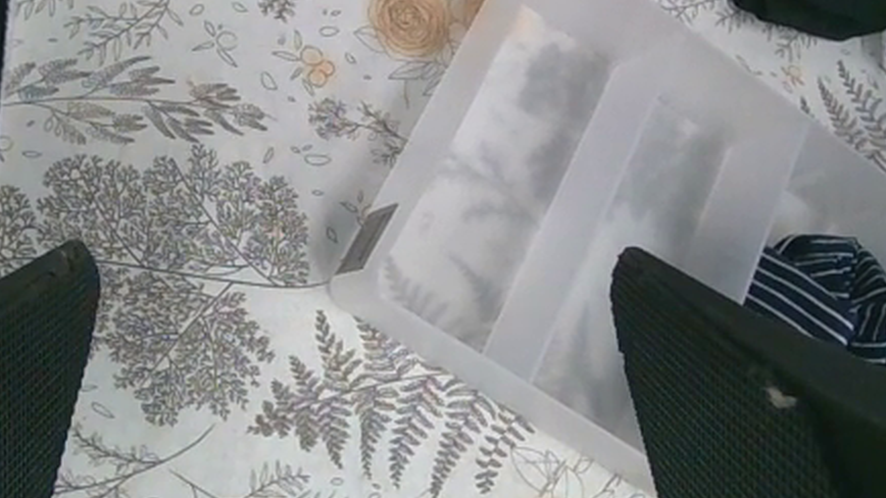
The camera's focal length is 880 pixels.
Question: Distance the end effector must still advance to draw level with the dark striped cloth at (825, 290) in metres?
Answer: 0.110 metres

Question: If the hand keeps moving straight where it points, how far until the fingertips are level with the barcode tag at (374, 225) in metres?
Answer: 0.127 metres

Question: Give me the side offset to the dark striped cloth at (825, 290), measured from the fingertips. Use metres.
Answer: 0.196 metres to the right

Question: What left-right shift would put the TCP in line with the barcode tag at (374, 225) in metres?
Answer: 0.004 metres to the right

